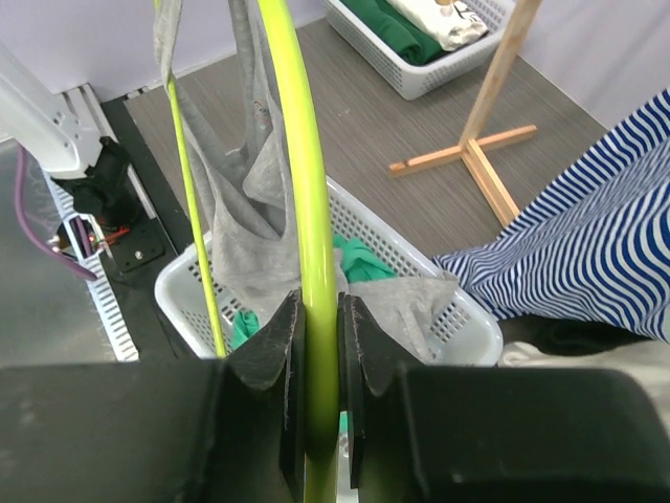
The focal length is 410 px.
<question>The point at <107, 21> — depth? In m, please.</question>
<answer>0.690 meters</answer>
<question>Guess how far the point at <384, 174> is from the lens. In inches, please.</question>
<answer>26.7 inches</answer>
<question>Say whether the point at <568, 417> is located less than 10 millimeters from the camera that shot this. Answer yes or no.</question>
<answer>no</answer>
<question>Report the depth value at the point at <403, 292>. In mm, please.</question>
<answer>496 millimeters</answer>
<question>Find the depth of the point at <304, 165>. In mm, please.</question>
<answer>126 millimeters</answer>
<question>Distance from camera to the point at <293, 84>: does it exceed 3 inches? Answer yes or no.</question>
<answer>yes</answer>
